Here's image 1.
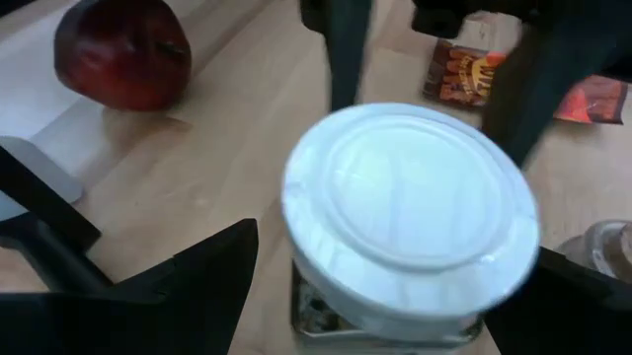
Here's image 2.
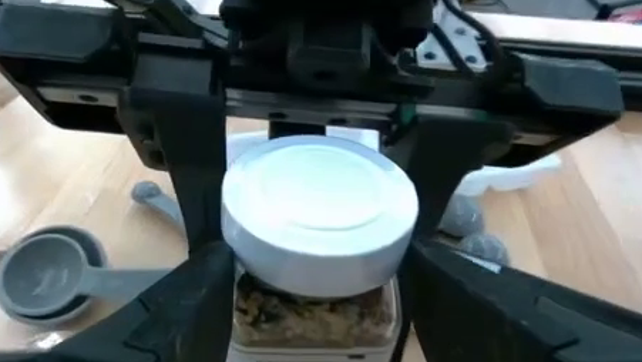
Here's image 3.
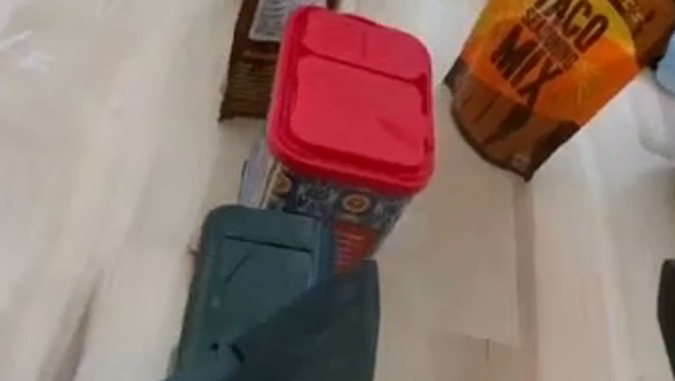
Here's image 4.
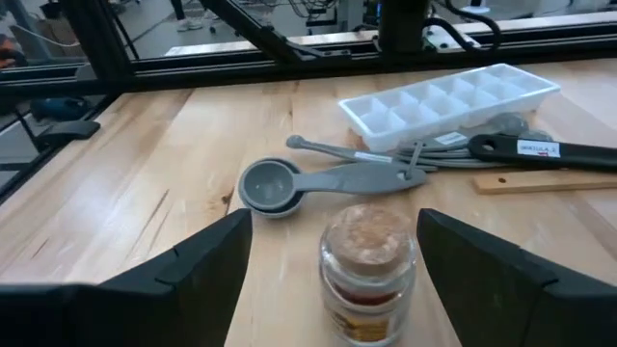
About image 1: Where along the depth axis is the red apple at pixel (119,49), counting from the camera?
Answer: Maybe 173 mm.
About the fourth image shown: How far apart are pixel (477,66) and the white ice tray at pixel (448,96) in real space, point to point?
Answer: Estimated: 136 mm.
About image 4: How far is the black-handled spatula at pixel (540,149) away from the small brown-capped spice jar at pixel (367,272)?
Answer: Around 177 mm, point to point.
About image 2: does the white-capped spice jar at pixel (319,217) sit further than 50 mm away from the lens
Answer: Yes.
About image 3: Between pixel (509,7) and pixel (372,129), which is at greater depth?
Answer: Pixel (509,7) is deeper.
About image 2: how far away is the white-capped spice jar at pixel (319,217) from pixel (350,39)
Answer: 58 mm
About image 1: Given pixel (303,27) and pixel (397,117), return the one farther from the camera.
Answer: Pixel (303,27), it's more distant.
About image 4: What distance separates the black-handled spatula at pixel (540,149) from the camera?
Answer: Maybe 213 mm.
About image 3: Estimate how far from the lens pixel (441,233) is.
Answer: Somewhere near 278 mm.
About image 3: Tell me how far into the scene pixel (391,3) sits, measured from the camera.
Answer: Looks like 361 mm.
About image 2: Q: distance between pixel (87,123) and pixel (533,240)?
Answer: Roughly 219 mm in a straight line.
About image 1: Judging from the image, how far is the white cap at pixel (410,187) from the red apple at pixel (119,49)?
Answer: roughly 185 mm
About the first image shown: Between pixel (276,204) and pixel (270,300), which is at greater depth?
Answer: Pixel (276,204) is the more distant one.
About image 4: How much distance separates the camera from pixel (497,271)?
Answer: 69 mm or so.
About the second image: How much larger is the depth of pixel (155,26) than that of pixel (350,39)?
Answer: Roughly 226 mm farther from the camera.
